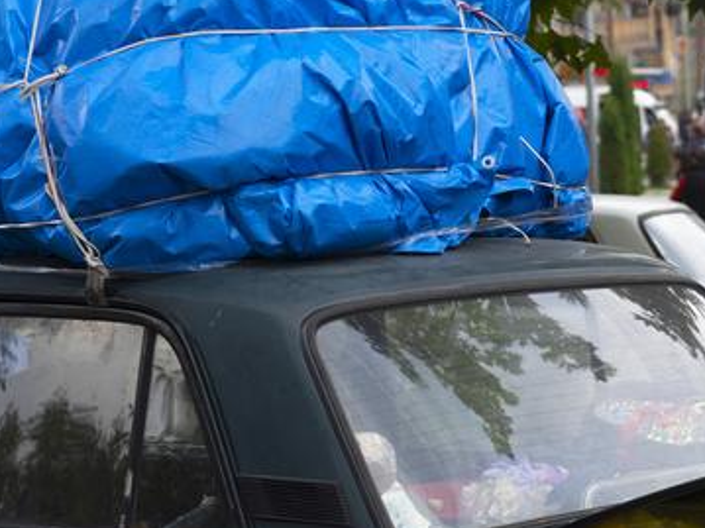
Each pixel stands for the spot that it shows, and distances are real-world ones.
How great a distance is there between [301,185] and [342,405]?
607 mm

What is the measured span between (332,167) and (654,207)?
746 centimetres

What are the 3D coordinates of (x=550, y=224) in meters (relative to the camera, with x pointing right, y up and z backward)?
(0.50, 0.10, -5.47)

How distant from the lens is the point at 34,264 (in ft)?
15.5

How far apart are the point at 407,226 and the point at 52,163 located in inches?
30.2

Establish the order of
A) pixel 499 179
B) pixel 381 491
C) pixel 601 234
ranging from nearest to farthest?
pixel 381 491 < pixel 499 179 < pixel 601 234

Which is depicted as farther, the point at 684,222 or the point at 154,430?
the point at 684,222

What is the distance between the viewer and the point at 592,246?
508 centimetres

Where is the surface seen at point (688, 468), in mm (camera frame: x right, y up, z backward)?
(691, -421, -4462)

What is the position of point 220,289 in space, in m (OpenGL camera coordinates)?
(-0.26, -0.05, -4.33)

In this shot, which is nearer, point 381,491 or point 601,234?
point 381,491

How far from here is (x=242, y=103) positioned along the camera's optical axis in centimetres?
449

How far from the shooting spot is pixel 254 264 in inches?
179

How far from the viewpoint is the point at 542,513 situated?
4218mm

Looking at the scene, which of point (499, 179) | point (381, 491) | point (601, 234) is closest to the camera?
point (381, 491)

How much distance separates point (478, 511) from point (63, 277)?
1.04 m

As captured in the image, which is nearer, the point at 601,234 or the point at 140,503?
the point at 140,503

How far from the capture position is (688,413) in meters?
4.61

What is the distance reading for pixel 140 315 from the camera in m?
4.36

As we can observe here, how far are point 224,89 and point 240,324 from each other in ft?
1.88

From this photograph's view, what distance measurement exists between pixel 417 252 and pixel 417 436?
643 mm

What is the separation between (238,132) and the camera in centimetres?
447

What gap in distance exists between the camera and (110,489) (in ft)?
14.2
